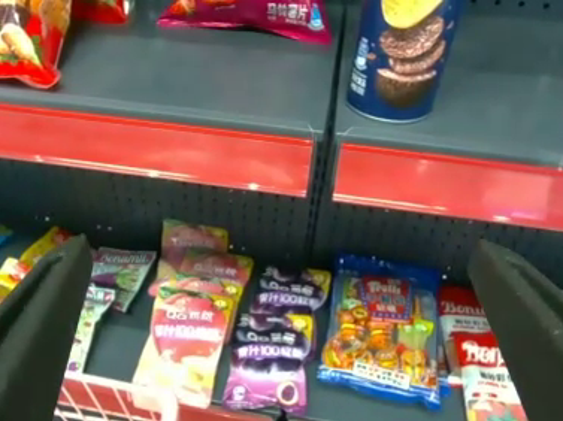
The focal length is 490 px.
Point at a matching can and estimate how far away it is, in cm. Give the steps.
Position in the image: (408, 27)
Opposite edges: (356, 49), (443, 64)
Size in pixels = √((443 − 356)² + (64 − 49)²) = 88 px
Actual size ≈ 6.0 cm
Depth = focal length × actual size / size in pixels = 490 × 6.0 / 88 = 33.4 cm
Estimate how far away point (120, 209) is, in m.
0.80
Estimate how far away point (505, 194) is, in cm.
32.4
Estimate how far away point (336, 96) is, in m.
0.39
